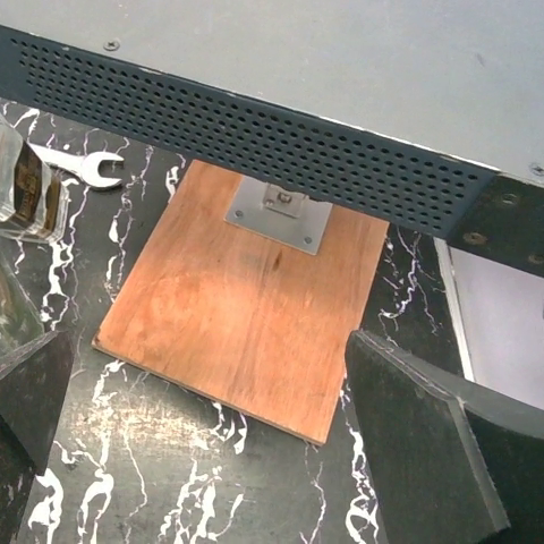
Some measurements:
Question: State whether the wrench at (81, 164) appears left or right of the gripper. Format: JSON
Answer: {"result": "left"}

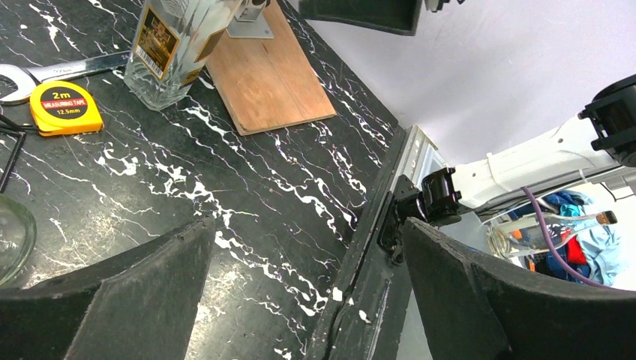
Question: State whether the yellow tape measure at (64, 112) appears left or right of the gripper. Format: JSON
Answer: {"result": "left"}

